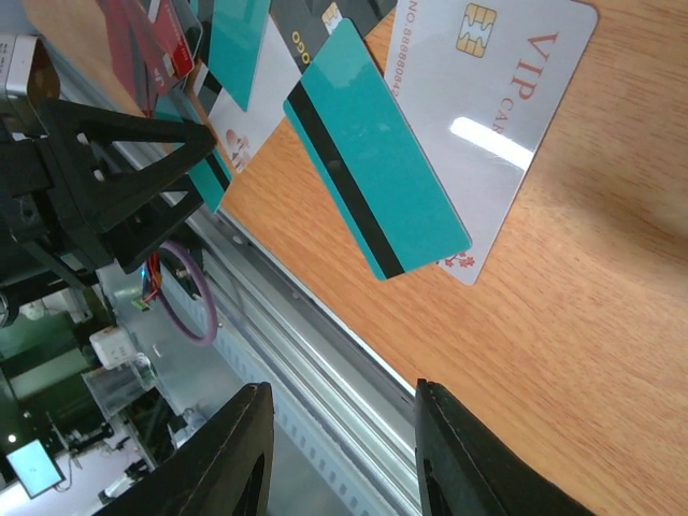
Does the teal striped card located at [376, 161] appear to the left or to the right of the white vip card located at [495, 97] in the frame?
Left.
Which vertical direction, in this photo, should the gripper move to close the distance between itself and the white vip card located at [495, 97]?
Up.
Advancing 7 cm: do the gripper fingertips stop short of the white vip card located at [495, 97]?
No.
